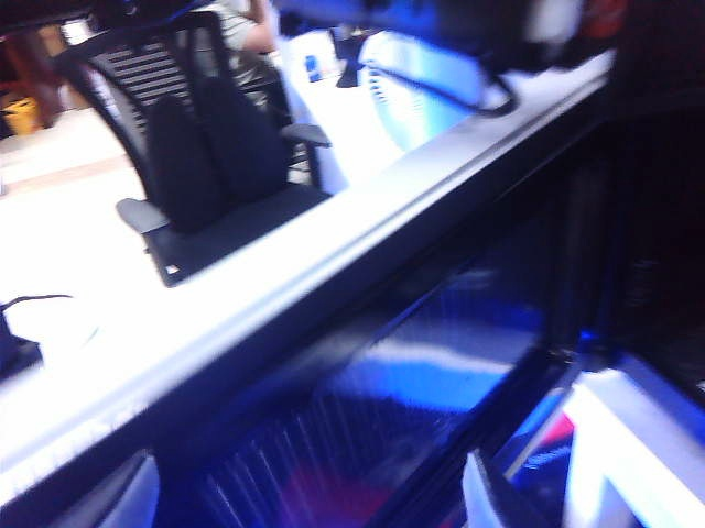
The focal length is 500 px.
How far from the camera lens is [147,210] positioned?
3.041 feet

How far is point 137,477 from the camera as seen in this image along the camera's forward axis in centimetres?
8.6

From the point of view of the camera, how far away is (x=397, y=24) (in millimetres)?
185

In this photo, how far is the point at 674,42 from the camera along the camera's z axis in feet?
0.48
